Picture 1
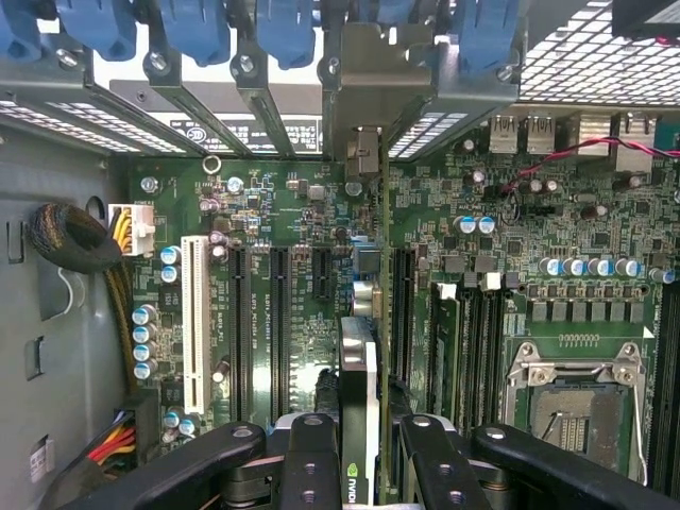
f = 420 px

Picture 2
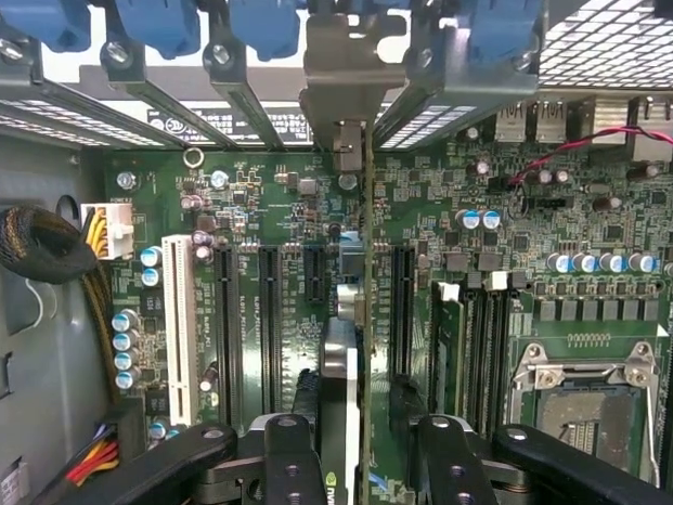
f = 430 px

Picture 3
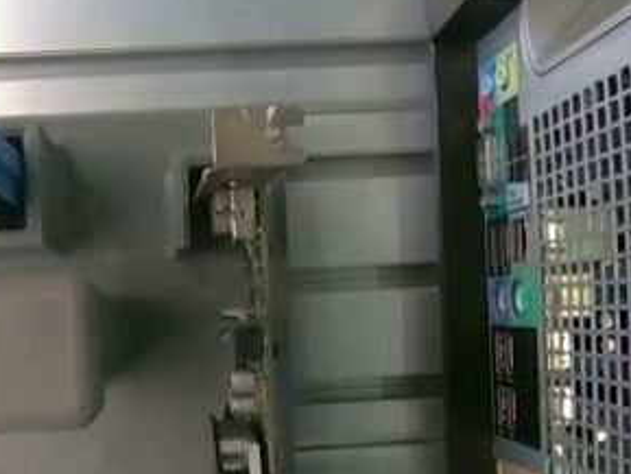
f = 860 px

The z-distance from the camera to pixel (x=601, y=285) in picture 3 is 9 in.
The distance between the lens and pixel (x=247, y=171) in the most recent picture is 7 in.
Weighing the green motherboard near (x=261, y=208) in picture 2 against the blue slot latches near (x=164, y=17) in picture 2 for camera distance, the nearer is the blue slot latches.
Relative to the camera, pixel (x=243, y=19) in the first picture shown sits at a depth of 4 in.
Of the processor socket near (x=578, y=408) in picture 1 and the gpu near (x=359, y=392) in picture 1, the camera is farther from the processor socket.
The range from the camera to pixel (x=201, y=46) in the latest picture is 12 in.
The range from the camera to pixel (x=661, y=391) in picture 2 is 9 in.
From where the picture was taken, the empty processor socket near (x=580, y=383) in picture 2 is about 8 in away.
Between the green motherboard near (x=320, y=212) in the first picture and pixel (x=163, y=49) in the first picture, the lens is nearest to pixel (x=163, y=49) in the first picture.
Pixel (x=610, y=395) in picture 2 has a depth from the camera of 8 in.
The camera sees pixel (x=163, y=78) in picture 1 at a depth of 4 in.
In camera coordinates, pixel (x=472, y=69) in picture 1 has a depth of 4 in.
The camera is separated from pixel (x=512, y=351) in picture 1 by 9 in.
